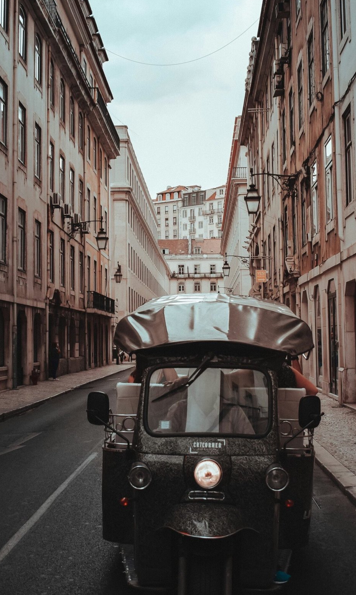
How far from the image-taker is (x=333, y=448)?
1216 cm

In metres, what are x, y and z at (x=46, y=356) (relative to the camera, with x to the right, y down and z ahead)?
(-5.52, 2.45, 34.83)

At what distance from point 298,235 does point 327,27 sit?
28.3 feet

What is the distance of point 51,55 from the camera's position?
37690 millimetres

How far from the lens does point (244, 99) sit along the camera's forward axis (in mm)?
58497

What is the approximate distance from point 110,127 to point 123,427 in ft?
168

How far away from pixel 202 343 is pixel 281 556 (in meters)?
1.56

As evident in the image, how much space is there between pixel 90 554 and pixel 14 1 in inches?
1061

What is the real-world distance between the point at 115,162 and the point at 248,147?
54.0 ft

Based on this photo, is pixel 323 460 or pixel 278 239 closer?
pixel 323 460

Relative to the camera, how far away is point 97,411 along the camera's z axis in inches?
234

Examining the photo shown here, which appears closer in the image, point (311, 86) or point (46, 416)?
point (46, 416)

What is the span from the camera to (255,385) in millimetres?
5652

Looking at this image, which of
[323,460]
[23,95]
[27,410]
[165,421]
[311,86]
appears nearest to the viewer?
[165,421]

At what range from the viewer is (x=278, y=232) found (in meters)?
36.2

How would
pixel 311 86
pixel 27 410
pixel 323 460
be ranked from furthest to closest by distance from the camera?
pixel 311 86, pixel 27 410, pixel 323 460

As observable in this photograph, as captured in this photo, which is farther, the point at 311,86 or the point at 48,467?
the point at 311,86

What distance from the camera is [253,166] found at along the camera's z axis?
52031 millimetres

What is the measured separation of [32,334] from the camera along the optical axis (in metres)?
32.4

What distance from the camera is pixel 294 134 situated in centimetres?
3001

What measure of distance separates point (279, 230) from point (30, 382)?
491 inches

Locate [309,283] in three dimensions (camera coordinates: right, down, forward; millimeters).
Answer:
(4255, -460, 26134)

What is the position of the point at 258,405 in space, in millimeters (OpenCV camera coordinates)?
(551, 730, 5593)
